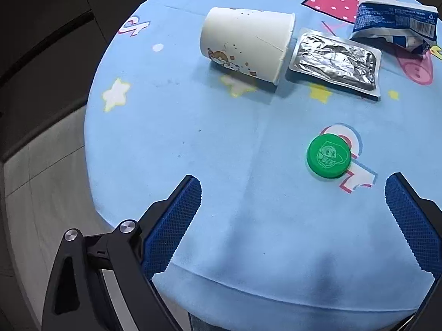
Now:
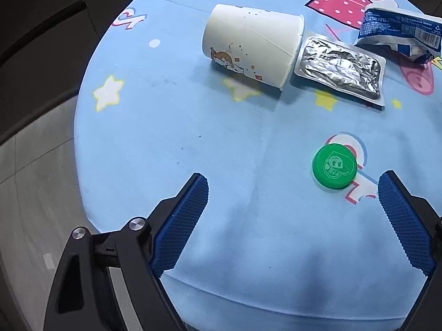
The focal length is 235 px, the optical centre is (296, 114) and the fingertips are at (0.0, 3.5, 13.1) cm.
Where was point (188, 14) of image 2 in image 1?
[189, 19]
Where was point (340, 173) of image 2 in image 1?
[334, 162]
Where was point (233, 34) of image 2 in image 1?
[226, 34]
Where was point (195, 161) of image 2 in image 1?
[195, 153]
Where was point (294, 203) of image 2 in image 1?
[288, 191]
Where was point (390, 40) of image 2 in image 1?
[385, 32]
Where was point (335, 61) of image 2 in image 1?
[329, 55]
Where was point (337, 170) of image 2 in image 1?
[331, 159]
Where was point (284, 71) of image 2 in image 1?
[277, 66]
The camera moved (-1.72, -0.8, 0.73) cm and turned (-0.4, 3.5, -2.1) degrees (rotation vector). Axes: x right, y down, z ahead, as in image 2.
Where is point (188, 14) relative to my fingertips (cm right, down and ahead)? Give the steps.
In image 1: (189, 19)
Lens distortion: noticeable, but triangulation still works here
Without the rotation = (189, 19) rotated by (0.4, -3.5, 2.1) degrees = (175, 10)
Shift in x = 175 - 188 = -13 px
Pixels from centre = 175 - 296 = -121 px
Depth = (focal length * move right - pixels from centre * move ahead) / shift = (235 * (-1.72) - (-121) * 0.73) / (-13) = (-404.2 - (-88.33)) / (-13) = -315.87 / (-13) = 24.3 cm
Right of the camera ~ -13.0 cm
Down from the camera ~ -12.1 cm
From the fingertips = (right, down, depth) - fingertips = (-13.0, -12.1, 24.3) - (0.0, 3.5, 13.1) = (-13.0, -15.6, 11.2) cm
Between the fingers? no
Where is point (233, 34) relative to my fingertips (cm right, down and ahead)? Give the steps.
In image 1: (226, 34)
Lens distortion: small
Without the rotation = (226, 34) rotated by (0.4, -3.5, 2.1) degrees = (213, 28)
Shift in x = 213 - 233 = -20 px
Pixels from centre = 213 - 296 = -83 px
Depth = (focal length * move right - pixels from centre * move ahead) / shift = (235 * (-1.72) - (-83) * 0.73) / (-20) = (-404.2 - (-60.59)) / (-20) = -343.61 / (-20) = 17.2 cm
Right of the camera ~ -4.9 cm
Down from the camera ~ -6.3 cm
From the fingertips = (right, down, depth) - fingertips = (-4.9, -6.3, 17.2) - (0.0, 3.5, 13.1) = (-4.9, -9.8, 4.1) cm
Between the fingers? no
